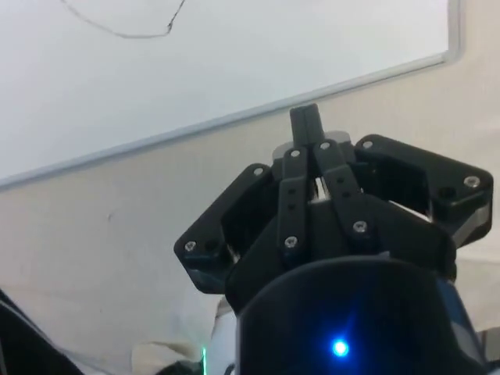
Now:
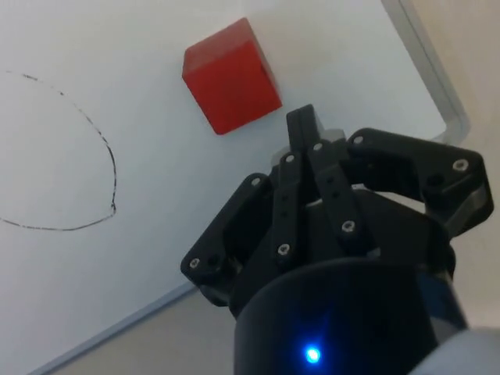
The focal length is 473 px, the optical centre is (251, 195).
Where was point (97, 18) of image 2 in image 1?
out of view
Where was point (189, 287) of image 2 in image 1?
[197, 132]
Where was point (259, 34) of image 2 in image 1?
out of view
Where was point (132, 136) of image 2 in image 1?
out of view
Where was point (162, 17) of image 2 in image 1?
out of view
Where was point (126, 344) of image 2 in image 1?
[118, 174]
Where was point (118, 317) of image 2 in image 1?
[123, 144]
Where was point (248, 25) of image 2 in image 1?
out of view
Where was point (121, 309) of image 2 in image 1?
[129, 137]
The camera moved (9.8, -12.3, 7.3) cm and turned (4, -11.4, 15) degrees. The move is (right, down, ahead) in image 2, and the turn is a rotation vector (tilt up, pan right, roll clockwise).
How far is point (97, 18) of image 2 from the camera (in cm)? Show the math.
Match in image 1: out of view, so can't triangulate
Depth ≈ 32.1 cm
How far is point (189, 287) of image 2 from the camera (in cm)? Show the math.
Match in image 1: (197, 132)
Lens distortion: small
With the camera's turn undone = (197, 132) rotated by (-4, 11.4, -15) degrees = (280, 169)
Shift in y = 169 - 287 = -118 px
Pixels from centre = 169 - 195 = -26 px
Depth = (focal length × move down - pixels from centre × move ahead) / shift = (473 × (-12.3) - (-26) × 7.3) / (-118) = (-5817.9 - (-189.8)) / (-118) = -5628.1 / (-118) = 47.7 cm
